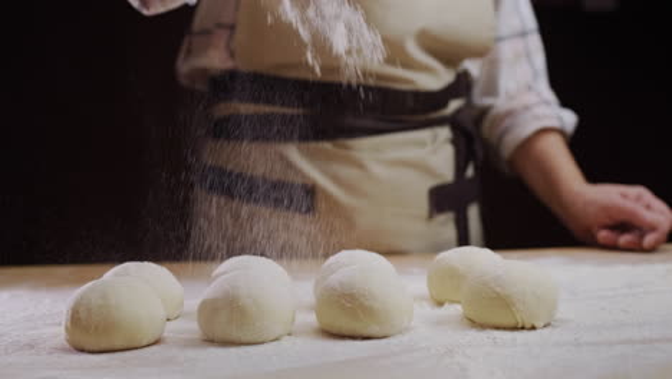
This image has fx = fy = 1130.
Operator: Which one is more in the foreground, the dough ball at (114, 316) or the surface at (61, 92)? Format: JSON
Robot: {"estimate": "dough ball at (114, 316)"}
Operator: Does the camera see the surface at (43, 230) at a greater distance than the surface at (338, 323)? Format: JSON
Robot: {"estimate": true}
Operator: Looking at this photo, what's the depth of the apron strap at (332, 94)? I need it in feet. Format: JSON
Robot: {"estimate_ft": 4.4}
Operator: So how far is the apron strap at (332, 94) from the dough ball at (114, 316)? I need it in feet. Format: JSON
Robot: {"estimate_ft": 1.5}
Operator: What depth does the camera see the surface at (295, 218) at? I need it in feet. Format: JSON
Robot: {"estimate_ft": 4.4}
